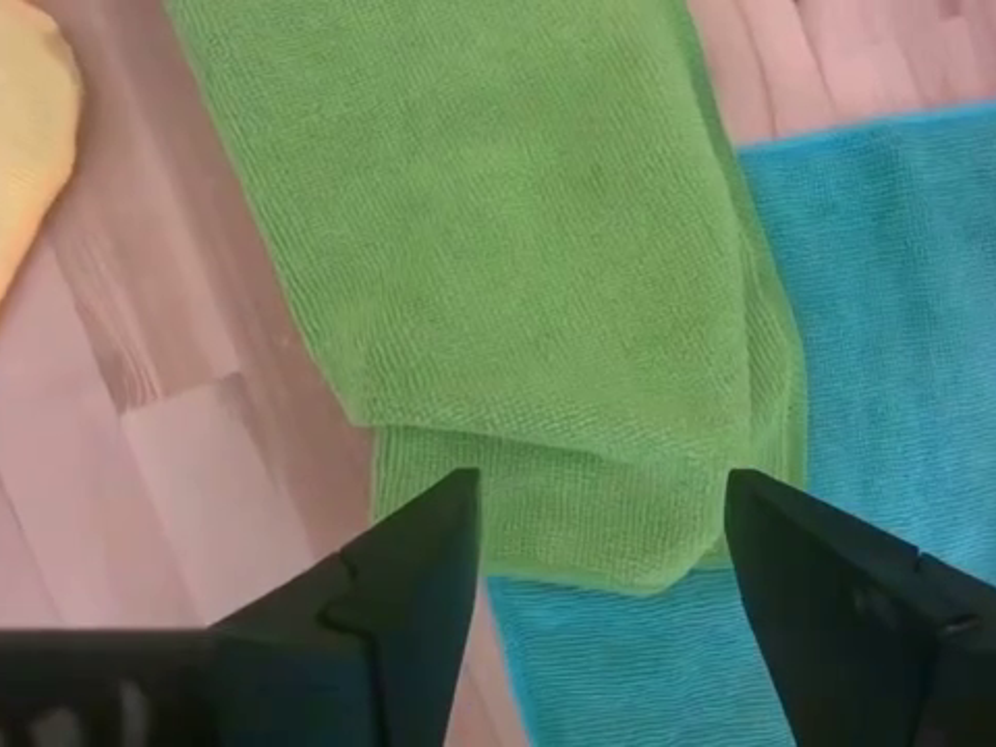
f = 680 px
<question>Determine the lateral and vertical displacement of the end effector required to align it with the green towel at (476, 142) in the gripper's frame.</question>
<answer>It's 1.1 inches to the left and 2.0 inches up.</answer>
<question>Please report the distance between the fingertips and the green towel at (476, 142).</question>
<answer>My estimate: 4.9 inches.</answer>
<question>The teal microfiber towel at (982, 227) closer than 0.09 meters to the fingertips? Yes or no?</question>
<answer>no</answer>
